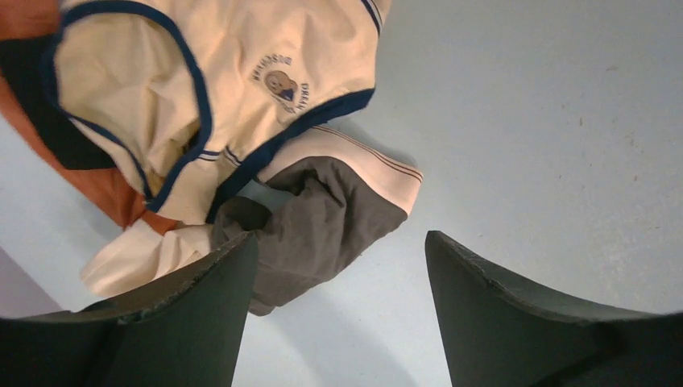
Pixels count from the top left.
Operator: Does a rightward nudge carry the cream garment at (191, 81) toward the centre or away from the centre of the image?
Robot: Toward the centre.
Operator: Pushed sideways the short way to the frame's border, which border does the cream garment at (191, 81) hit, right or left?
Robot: Left.
